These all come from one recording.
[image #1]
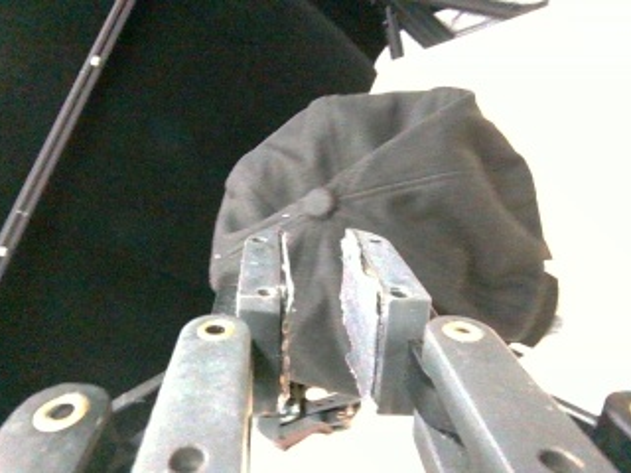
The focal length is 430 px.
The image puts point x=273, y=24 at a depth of 1.301 meters.
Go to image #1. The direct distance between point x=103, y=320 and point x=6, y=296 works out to 0.250 meters.
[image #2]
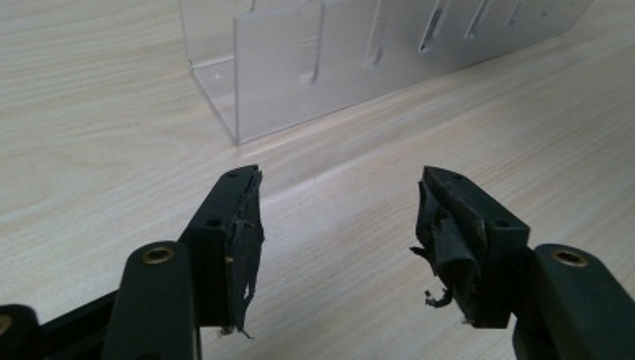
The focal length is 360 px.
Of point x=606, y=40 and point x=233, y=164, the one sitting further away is point x=606, y=40.
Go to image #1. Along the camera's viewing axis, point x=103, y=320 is 1.168 meters out.
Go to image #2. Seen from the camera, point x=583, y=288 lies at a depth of 0.060 meters.
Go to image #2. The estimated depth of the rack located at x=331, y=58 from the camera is 0.169 meters.
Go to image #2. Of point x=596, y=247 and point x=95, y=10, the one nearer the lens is point x=596, y=247.
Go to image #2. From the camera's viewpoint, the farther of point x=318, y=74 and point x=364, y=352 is point x=318, y=74.
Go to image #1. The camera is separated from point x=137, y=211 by 1.172 meters.
